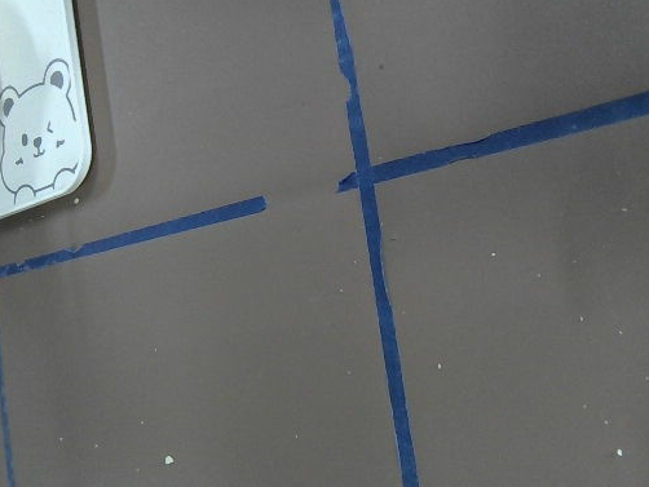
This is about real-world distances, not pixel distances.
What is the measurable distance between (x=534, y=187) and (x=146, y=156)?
0.275 m

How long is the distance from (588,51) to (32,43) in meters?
0.434

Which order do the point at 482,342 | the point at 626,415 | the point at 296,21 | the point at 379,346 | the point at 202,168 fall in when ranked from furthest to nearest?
1. the point at 202,168
2. the point at 296,21
3. the point at 379,346
4. the point at 482,342
5. the point at 626,415

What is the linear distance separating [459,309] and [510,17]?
5.82 inches

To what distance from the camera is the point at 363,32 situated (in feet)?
1.097

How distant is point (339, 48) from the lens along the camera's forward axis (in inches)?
13.53

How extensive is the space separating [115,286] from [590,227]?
1.104ft

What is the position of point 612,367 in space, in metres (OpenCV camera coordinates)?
(0.131, 0.057, 0.268)

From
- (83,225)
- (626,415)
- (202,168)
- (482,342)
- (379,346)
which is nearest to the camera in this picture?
(626,415)

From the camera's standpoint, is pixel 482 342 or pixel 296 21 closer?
pixel 482 342

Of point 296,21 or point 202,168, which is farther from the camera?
point 202,168

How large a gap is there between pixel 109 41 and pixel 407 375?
33.1 cm

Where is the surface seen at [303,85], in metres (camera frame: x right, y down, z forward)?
(-0.013, -0.095, 0.358)

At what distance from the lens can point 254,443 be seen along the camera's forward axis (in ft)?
1.263

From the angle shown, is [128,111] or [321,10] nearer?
[321,10]

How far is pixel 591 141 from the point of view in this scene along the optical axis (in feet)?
0.888

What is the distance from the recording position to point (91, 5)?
465 millimetres

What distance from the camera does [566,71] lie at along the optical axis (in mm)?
276

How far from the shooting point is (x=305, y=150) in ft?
1.174

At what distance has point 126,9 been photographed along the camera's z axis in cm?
44.3

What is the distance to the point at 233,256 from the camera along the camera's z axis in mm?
391

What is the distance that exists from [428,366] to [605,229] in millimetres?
114

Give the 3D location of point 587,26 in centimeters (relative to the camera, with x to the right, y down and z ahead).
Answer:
(12.1, -10.0, 27.1)
